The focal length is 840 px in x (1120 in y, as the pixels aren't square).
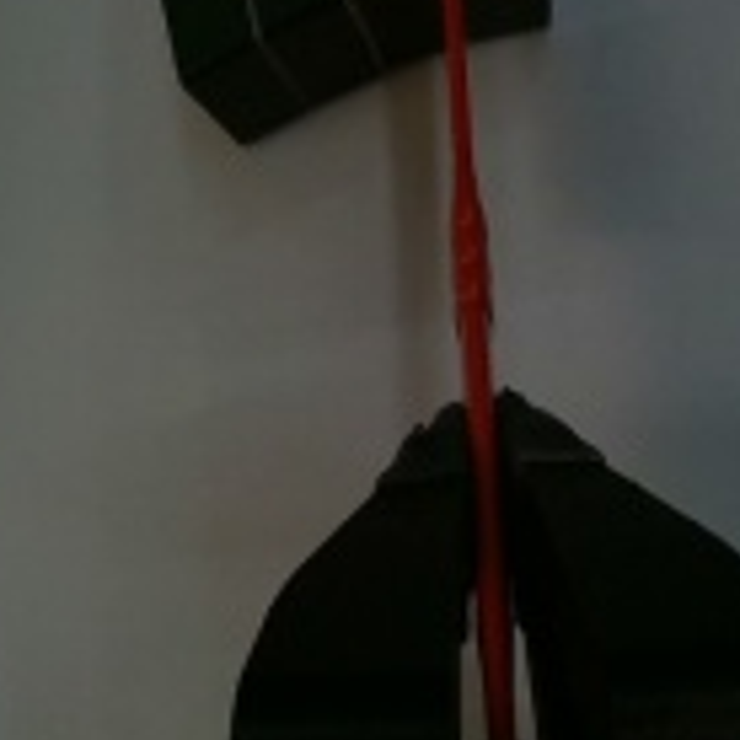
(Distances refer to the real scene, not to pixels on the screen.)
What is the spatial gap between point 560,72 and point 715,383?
2.71 inches

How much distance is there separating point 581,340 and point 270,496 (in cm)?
8.3

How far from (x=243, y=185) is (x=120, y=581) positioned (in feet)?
0.28

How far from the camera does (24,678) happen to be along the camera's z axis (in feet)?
0.75

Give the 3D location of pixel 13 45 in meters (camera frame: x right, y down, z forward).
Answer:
(-0.103, -0.071, 0.251)

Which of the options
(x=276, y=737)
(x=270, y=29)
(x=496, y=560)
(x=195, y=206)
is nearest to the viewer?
(x=276, y=737)

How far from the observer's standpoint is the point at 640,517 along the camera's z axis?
94 millimetres

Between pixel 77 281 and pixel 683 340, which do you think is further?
pixel 77 281

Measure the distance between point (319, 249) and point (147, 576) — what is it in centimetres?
7.7

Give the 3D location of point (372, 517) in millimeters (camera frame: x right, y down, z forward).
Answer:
(0, 13, 99)

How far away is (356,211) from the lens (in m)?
0.22

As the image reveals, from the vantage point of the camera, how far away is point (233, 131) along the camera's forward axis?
21.7cm

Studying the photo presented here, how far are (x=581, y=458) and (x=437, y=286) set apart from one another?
0.10m

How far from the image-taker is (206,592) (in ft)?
0.71

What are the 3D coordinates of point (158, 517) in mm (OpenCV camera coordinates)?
(-54, 28, 222)

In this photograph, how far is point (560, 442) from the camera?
116mm

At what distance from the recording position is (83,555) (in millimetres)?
227

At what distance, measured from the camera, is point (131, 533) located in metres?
0.22

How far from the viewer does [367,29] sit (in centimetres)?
19.7

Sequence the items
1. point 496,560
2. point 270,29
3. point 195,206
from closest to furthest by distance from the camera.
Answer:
point 496,560
point 270,29
point 195,206

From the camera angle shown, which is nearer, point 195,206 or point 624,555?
point 624,555
